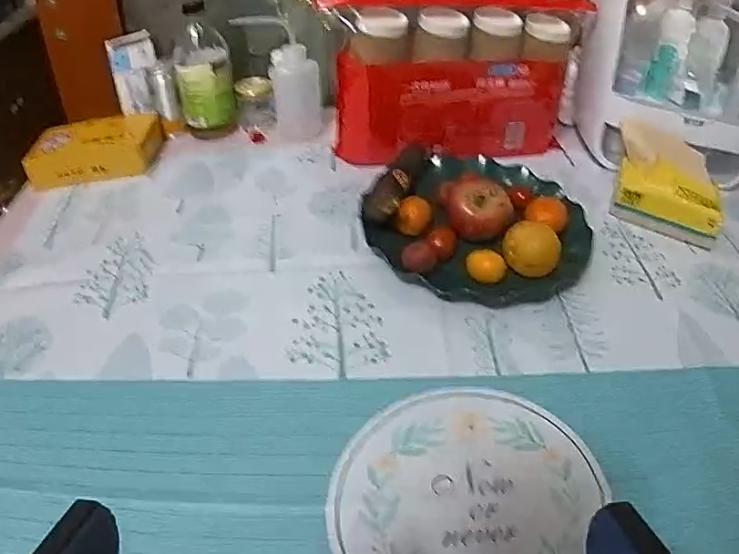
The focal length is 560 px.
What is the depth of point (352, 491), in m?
0.383
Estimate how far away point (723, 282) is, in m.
0.516
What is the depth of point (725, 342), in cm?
46.0
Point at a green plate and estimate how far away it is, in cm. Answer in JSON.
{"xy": [447, 279], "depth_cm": 51.0}
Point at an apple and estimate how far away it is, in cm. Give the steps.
Position in the image: (477, 205)
Edges: (471, 178), (487, 240)
Size in pixels = √((487 - 471)² + (240 - 178)²) = 64 px
True size ≈ 6.2 cm
Depth = focal length · true size / size in pixels = 560 · 6.2 / 64 = 54.2 cm
